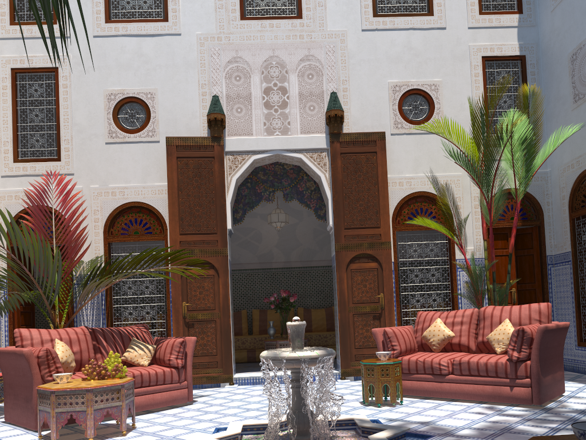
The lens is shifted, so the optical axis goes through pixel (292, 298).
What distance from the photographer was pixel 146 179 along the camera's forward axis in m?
5.10

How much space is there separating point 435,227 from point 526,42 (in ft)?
8.17

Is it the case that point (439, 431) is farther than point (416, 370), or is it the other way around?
point (416, 370)

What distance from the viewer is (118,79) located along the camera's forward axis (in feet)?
16.8

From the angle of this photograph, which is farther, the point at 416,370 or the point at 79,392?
the point at 416,370

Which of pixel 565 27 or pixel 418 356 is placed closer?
pixel 418 356

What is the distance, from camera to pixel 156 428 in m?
3.24

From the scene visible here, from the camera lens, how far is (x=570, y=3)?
4754mm

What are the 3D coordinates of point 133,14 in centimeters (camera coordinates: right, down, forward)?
(-238, -423, 745)

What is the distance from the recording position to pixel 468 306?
5.17 meters

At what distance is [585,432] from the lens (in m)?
1.15

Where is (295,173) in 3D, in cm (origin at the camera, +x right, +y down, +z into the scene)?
(3, -136, 543)

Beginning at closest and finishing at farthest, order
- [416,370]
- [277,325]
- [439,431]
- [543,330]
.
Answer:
[439,431], [543,330], [416,370], [277,325]

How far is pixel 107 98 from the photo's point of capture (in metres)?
5.11

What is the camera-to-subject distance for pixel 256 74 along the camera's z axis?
518 centimetres

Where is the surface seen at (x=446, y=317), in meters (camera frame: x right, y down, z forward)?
(1.28, 0.15, 4.18)

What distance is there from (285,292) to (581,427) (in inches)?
191

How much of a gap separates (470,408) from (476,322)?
91cm

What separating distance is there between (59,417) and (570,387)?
3.77m

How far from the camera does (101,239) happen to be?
506cm

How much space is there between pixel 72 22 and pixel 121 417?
231 cm

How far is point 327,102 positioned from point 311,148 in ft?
1.68

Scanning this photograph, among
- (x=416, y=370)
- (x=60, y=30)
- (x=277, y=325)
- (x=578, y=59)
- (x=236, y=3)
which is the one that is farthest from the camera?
(x=277, y=325)
